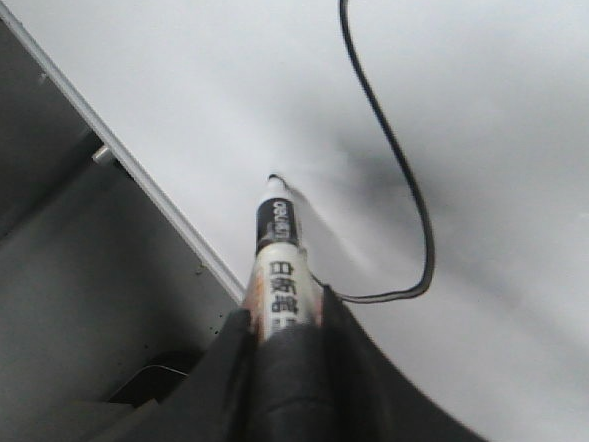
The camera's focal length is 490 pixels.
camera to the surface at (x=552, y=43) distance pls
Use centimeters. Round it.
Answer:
Approximately 10 centimeters.
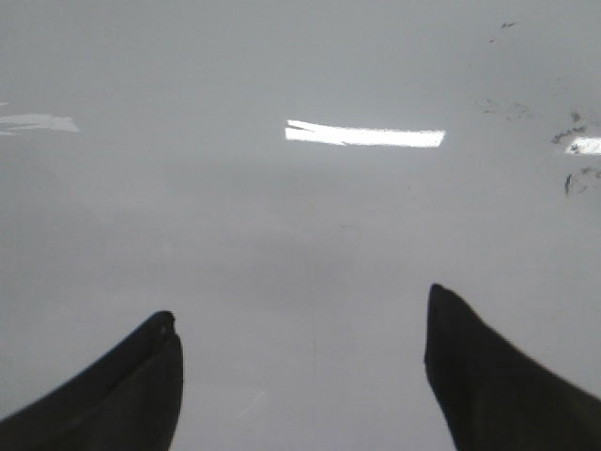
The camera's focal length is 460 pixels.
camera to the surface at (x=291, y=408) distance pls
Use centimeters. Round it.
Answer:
Approximately 35 centimeters.
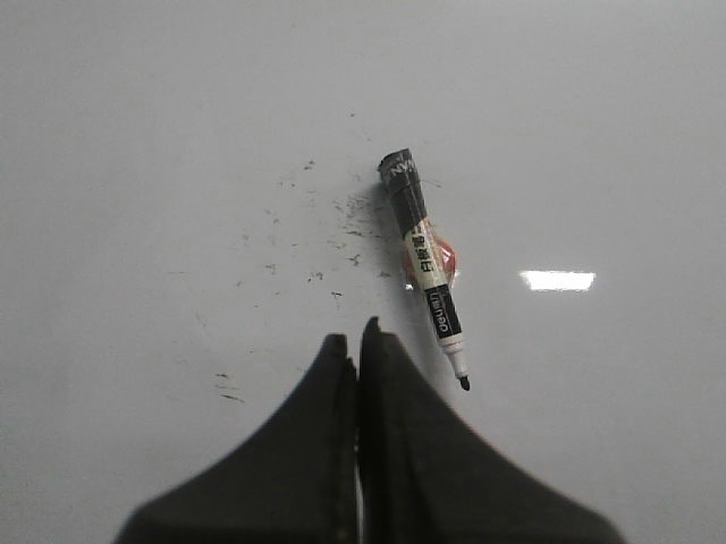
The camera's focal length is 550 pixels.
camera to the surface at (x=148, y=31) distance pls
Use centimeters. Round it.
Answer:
Approximately 36 centimeters.
